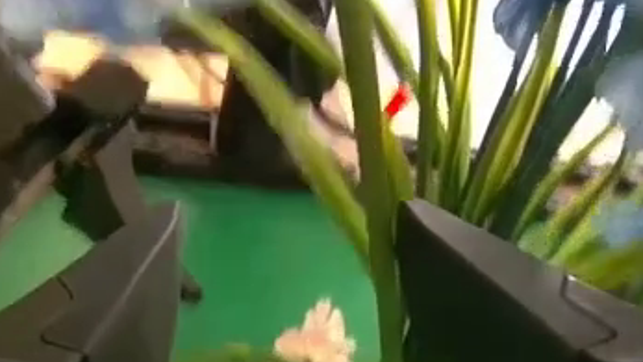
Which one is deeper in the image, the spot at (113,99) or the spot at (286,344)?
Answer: the spot at (286,344)
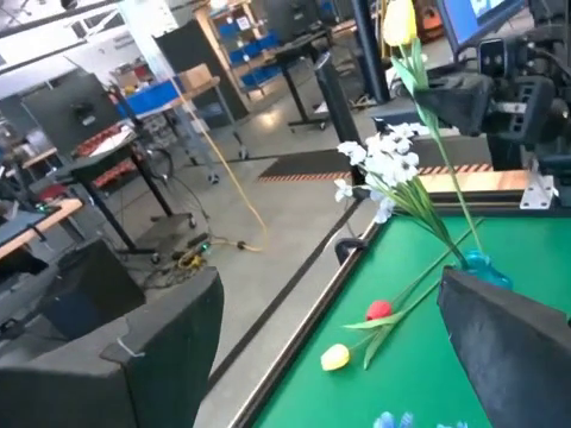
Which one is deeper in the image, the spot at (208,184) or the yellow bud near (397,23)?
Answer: the spot at (208,184)
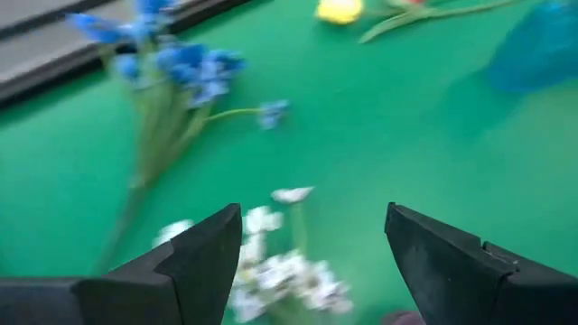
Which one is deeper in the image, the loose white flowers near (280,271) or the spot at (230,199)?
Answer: the spot at (230,199)
